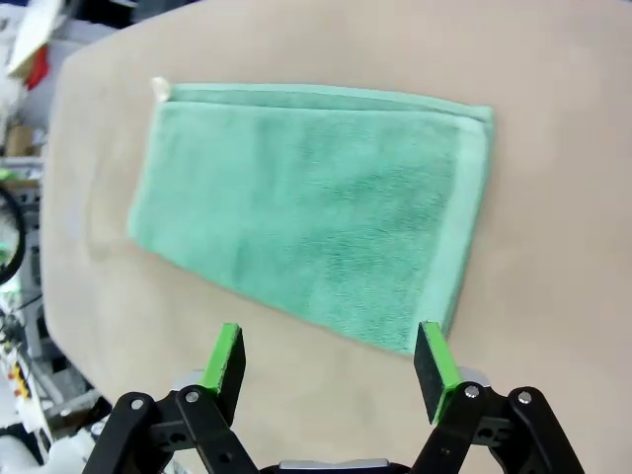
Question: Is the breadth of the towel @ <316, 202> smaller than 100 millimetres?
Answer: no

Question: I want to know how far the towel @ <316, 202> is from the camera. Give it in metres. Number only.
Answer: 0.275

